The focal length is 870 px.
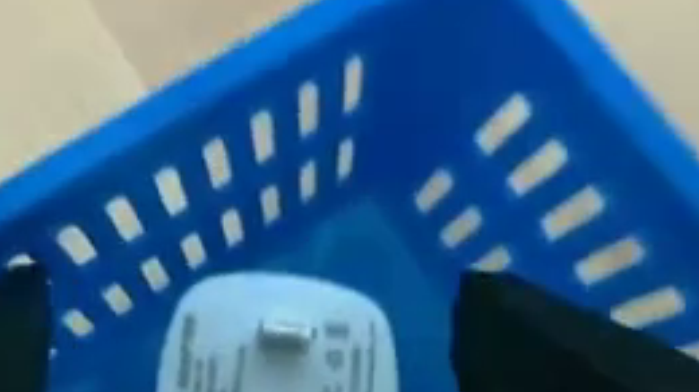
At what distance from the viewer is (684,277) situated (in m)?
0.11

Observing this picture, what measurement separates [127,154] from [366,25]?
32 millimetres

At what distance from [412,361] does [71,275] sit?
0.06 m

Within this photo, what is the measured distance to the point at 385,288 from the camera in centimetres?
15.1

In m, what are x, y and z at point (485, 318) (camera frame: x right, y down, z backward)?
(0.014, 0.013, -0.102)

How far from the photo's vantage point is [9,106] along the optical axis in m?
0.15

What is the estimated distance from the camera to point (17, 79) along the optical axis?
154mm

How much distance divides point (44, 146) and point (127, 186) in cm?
5.7

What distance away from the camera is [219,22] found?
161 mm

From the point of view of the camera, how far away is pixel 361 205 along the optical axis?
0.15 m

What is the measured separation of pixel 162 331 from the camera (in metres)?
0.14

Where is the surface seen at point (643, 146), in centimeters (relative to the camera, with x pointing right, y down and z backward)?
(3.1, -0.6, -10.2)

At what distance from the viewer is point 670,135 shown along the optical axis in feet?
0.34

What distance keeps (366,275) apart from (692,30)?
75 millimetres

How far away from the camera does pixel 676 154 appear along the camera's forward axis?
0.10 meters

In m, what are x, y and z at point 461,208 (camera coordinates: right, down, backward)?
(0.016, 0.002, -0.140)
